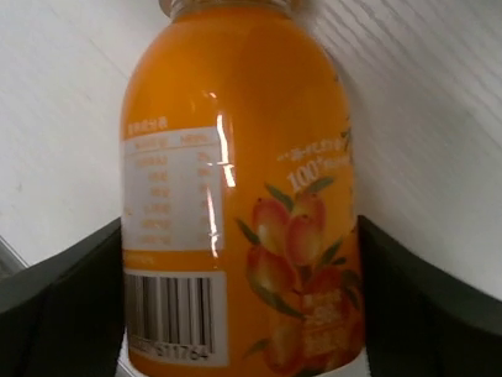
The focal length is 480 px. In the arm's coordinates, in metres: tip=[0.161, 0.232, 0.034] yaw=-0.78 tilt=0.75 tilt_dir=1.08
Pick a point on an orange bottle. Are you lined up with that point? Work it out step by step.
Orange bottle: pixel (239, 224)
Going straight down, the gripper lands at: (246, 226)
Offset right in the image: about 0.012 m
Offset up in the image: about 0.013 m
Image right, in the arm's axes = (cos(yaw), sin(yaw)) = (cos(-0.78), sin(-0.78)) = (0.711, -0.703)
Image up, in the arm's axes = (-sin(yaw), cos(yaw)) = (0.703, 0.711)
Move = offset right * image right + offset up * image up = 0.012 * (0.711, -0.703) + 0.013 * (0.703, 0.711) = (0.018, 0.001) m
Goal = tip + move = (0.161, 0.232) + (0.018, 0.001) = (0.179, 0.233) m
Distance to move = sqrt(0.018^2 + 0.001^2) = 0.018 m
Lined up (within 0.02 m)? 0.018 < 0.02, so yes
